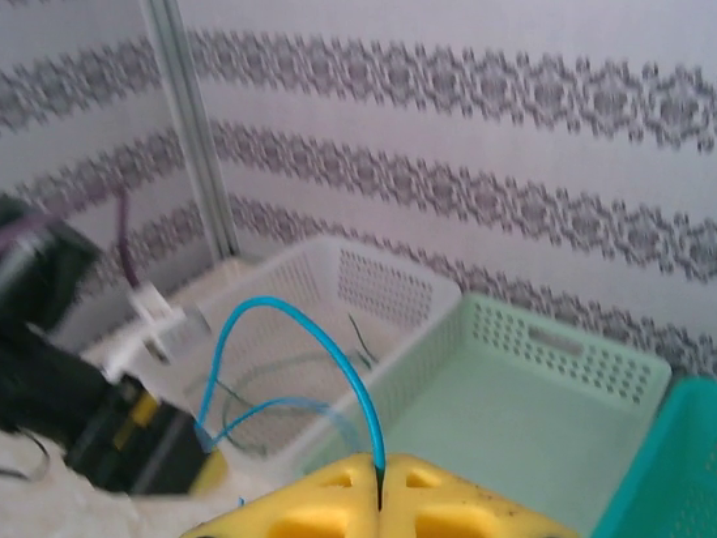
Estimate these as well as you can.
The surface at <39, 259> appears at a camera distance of 31 centimetres.
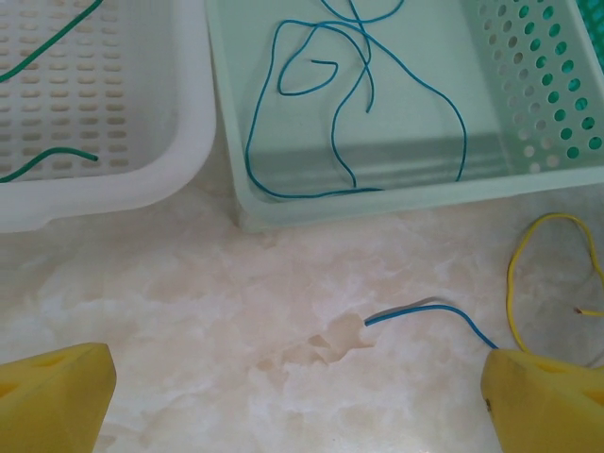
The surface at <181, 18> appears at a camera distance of 15 centimetres.
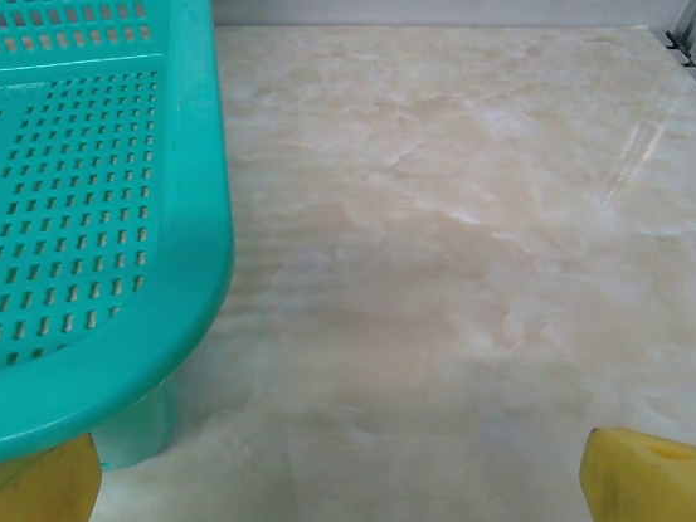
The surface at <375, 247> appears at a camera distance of 23 centimetres.
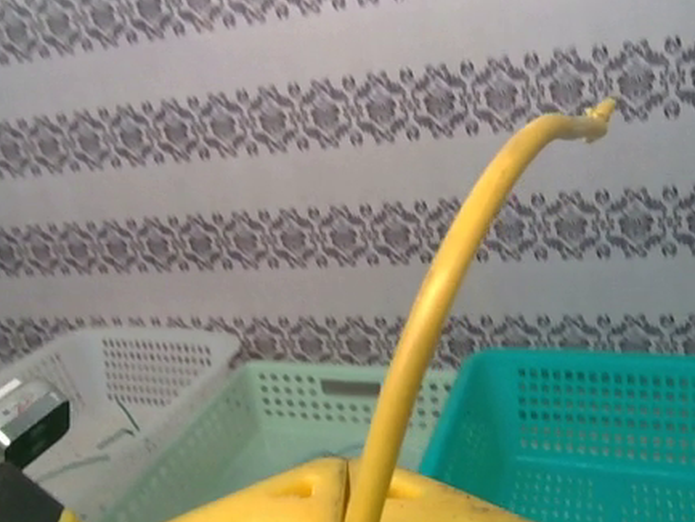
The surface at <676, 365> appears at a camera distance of 54 centimetres.
